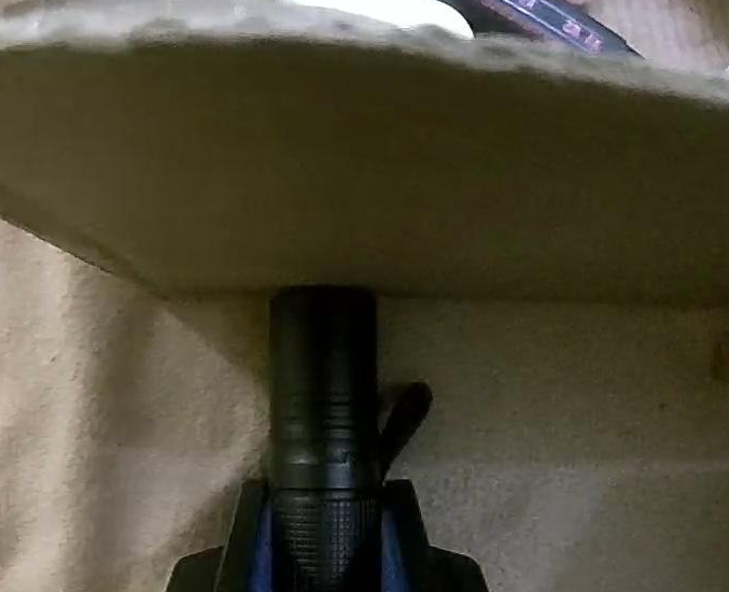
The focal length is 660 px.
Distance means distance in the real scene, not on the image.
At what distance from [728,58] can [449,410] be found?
11.4cm

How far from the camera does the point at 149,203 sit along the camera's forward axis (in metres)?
0.06

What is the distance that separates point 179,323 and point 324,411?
3.5 centimetres

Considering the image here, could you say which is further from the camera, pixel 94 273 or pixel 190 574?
pixel 94 273

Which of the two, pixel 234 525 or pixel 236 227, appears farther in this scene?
pixel 234 525

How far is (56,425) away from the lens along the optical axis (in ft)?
0.39

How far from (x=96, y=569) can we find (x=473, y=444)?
0.256 feet

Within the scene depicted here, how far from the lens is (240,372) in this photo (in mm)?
123

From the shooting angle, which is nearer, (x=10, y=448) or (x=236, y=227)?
(x=236, y=227)

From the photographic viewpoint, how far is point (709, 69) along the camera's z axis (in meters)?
0.14

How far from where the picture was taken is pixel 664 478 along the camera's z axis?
12.4 cm

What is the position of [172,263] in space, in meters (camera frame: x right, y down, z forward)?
(-0.027, -0.005, 0.093)

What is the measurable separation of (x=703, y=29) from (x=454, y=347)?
0.347 feet

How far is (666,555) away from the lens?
12.1 centimetres

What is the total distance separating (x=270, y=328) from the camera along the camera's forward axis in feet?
0.38

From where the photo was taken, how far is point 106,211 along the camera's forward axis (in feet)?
0.21

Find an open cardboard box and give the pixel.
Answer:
[440, 195]

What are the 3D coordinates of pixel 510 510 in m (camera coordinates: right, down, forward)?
(0.029, 0.041, 0.121)

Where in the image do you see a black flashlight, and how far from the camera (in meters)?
(325, 452), 0.109 meters
